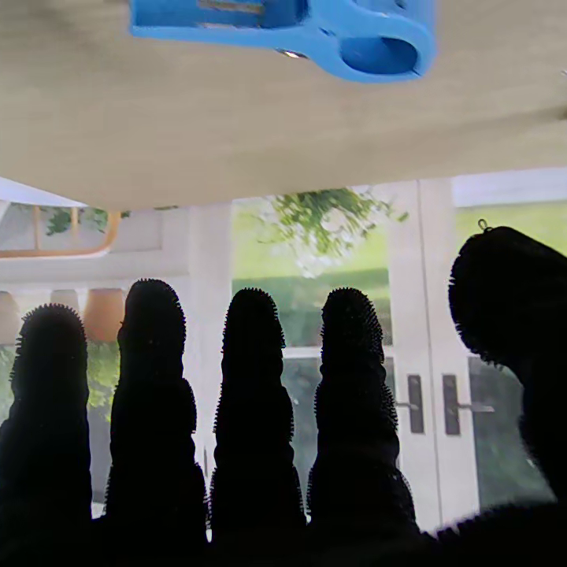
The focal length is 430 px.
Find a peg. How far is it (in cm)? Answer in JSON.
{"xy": [327, 27], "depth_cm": 18.7}
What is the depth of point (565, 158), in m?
0.455
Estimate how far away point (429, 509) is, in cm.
55.1
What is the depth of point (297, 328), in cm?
61.3
